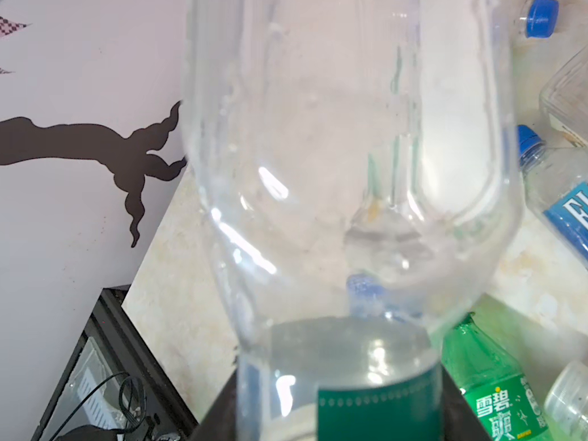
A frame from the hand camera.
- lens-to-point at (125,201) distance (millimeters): 668
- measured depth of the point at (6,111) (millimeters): 523
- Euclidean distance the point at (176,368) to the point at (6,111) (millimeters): 378
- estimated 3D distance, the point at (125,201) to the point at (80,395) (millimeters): 278
